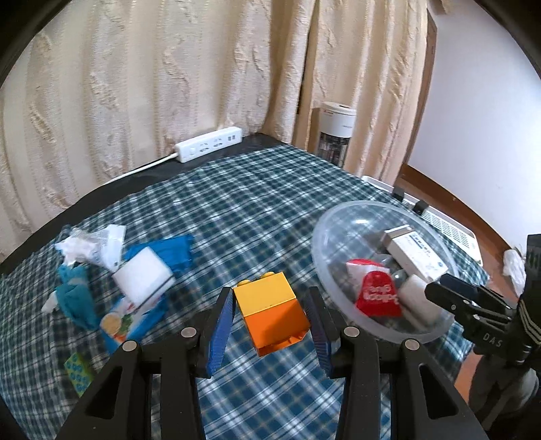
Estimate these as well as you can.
Query: How far away does the surface at 161,306 sit from the point where this was shot (m)? A rough figure will do.
Result: 0.19
Query: depth from camera for the surface at 343,80
[m] A rough figure will do.
Result: 0.53
Query: I'd like to know which is nearer the camera: the surface at 268,313 or the surface at 108,160.
Result: surface at 268,313
Query: When you look at this photo, can you tell me which of the two, the surface at 123,310 or the surface at 147,177, is positioned farther away from the camera that took it?
Result: surface at 147,177
Query: How far is the surface at 391,337 from me, looking through this camera (m)? A rough figure will do.
Result: 0.15
